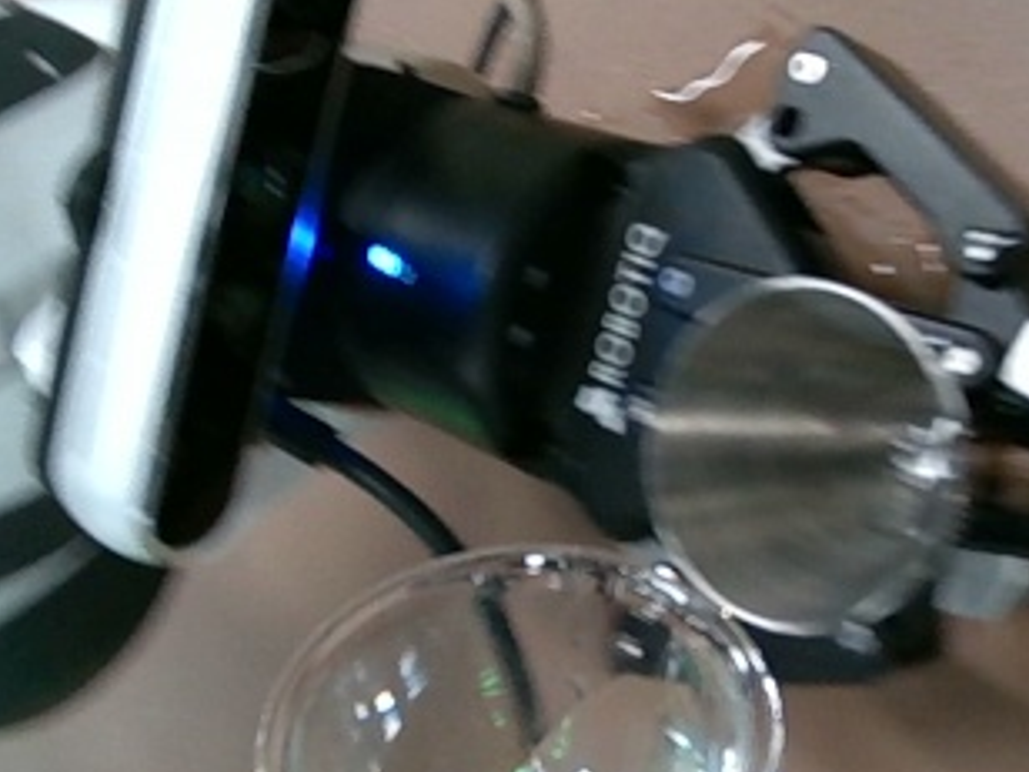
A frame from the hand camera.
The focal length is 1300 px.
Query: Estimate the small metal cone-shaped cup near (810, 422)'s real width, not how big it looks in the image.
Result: 0.047 m wide.
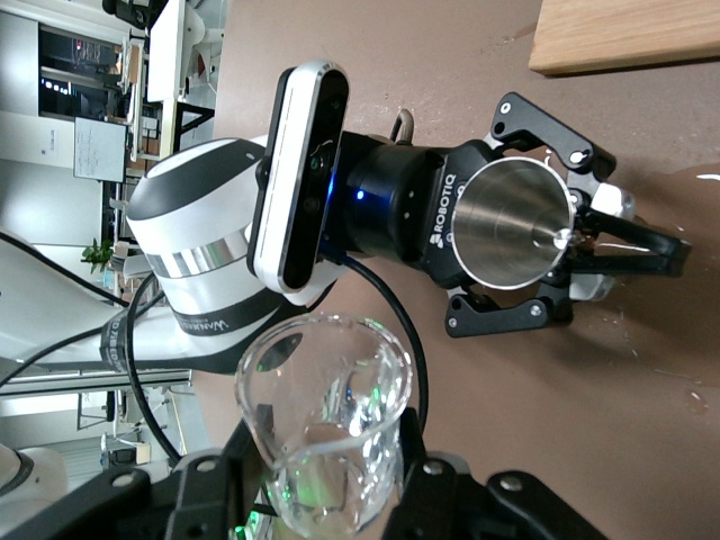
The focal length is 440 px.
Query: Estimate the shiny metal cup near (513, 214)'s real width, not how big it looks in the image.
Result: 0.046 m wide.
